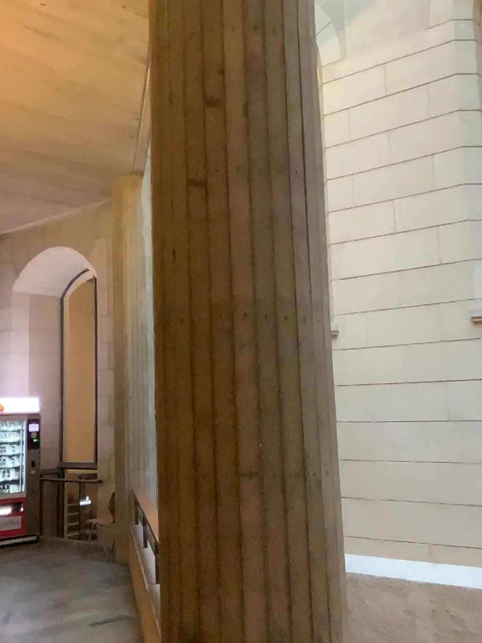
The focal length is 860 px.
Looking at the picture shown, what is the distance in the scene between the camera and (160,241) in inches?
99.5

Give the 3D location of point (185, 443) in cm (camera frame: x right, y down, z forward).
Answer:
(-16, 34, 242)

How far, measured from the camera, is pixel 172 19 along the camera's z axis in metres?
2.62

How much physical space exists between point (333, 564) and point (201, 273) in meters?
0.89

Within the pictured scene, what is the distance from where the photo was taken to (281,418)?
93.4 inches

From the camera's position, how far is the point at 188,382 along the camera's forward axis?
2429 millimetres

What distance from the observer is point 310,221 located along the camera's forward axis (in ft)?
8.24

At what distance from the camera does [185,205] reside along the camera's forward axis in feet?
8.19

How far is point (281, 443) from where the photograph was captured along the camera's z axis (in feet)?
7.76

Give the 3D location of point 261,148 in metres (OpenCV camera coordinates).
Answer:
(0.06, -0.50, 2.45)

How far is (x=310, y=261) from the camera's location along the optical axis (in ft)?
8.19

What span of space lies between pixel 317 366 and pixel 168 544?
65 cm

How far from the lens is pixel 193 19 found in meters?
2.54

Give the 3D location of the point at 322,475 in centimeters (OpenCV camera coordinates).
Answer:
(23, 43, 245)
